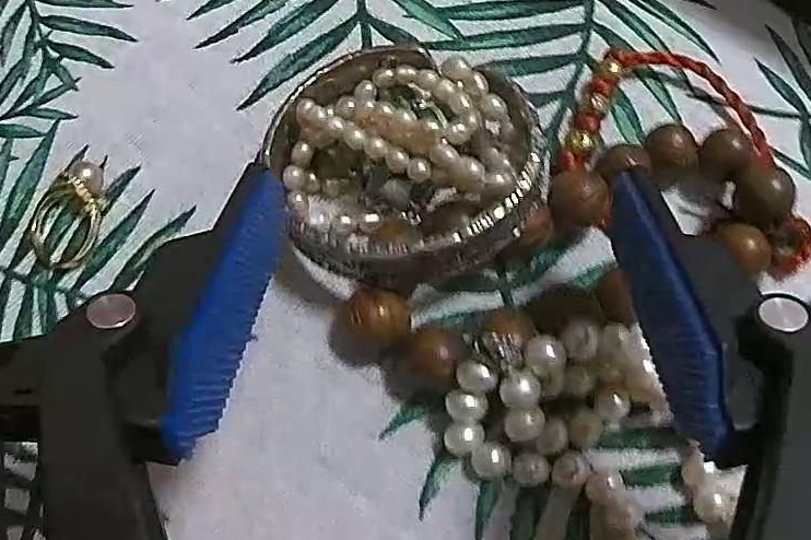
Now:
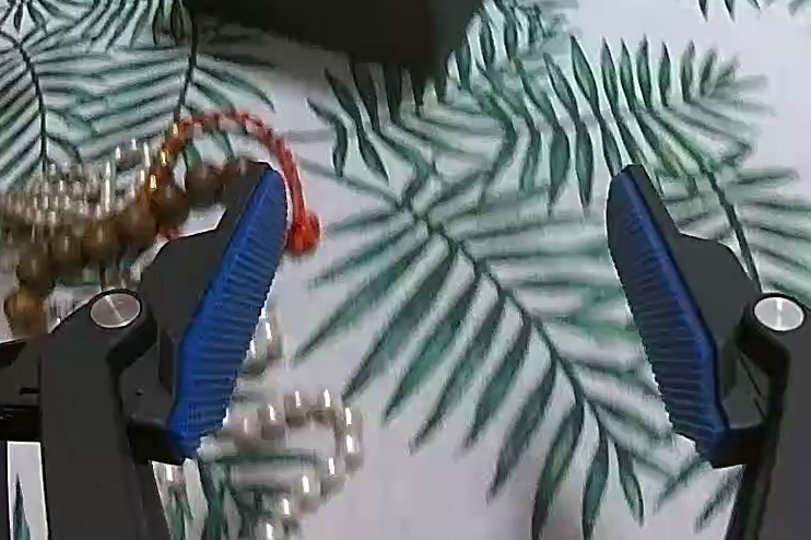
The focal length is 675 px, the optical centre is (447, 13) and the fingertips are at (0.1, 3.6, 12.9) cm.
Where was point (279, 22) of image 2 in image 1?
out of view
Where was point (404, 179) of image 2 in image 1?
out of view
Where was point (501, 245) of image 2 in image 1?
out of view
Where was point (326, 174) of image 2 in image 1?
[797, 167]
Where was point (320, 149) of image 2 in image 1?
[784, 131]
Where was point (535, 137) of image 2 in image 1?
out of view
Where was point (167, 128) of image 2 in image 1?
[583, 55]
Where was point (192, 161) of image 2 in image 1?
[625, 113]
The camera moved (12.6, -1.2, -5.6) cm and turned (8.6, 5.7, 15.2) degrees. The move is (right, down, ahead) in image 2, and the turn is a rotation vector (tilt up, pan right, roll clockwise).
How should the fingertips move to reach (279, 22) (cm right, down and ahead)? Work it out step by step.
In image 1: out of view, so can't triangulate
Depth ≈ 26.2 cm
Right of the camera ≈ -6.7 cm
Down from the camera ≈ 0.4 cm
From the fingertips = (right, down, depth) - fingertips = (-6.7, 0.4, 26.2) - (0.1, 3.6, 12.9) = (-6.8, -3.2, 13.3) cm
Between the fingers? no
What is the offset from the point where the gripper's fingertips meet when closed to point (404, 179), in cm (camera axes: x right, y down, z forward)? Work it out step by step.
In image 1: out of view, so can't triangulate
Depth ≈ 21.1 cm
Right of the camera = (x - centre x) · depth / focal length = (404 - 447) · 21.1 / 675 = -1.3 cm
Down from the camera = (y - centre y) · depth / focal length = (179 - 13) · 21.1 / 675 = 5.2 cm
From the fingertips = (right, down, depth) - fingertips = (-1.3, 5.2, 21.1) - (0.1, 3.6, 12.9) = (-1.4, 1.6, 8.2) cm
Between the fingers? no
